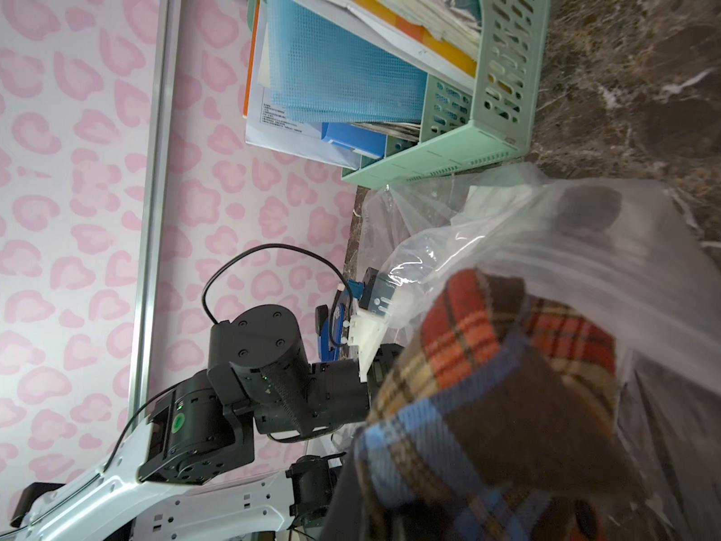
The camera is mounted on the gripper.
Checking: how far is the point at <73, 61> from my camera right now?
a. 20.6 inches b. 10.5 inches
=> a
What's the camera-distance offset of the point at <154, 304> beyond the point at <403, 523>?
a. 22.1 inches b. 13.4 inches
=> a
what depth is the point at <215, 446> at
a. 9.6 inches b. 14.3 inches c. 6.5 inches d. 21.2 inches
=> a
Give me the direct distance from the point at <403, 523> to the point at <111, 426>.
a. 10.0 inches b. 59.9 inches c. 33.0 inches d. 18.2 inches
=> c
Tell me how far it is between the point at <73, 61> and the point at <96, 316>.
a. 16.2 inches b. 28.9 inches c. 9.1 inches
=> a
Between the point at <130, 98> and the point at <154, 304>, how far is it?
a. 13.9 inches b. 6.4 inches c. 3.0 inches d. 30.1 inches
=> a
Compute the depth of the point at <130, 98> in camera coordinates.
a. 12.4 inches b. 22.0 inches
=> b
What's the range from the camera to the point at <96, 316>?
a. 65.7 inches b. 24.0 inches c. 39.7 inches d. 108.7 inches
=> b
